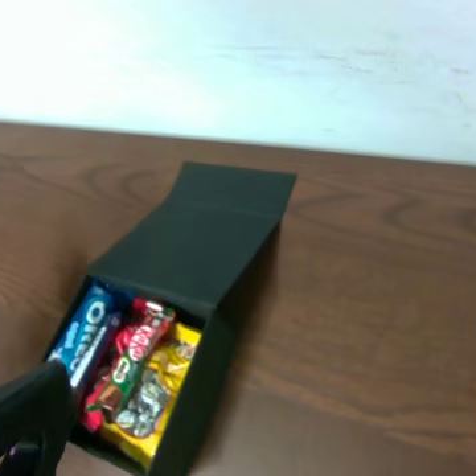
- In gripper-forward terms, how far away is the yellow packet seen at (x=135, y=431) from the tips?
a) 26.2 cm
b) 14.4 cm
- a)
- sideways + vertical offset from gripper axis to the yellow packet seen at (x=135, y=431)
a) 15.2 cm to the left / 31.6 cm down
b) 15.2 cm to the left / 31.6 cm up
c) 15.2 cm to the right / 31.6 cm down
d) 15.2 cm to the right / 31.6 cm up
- a)
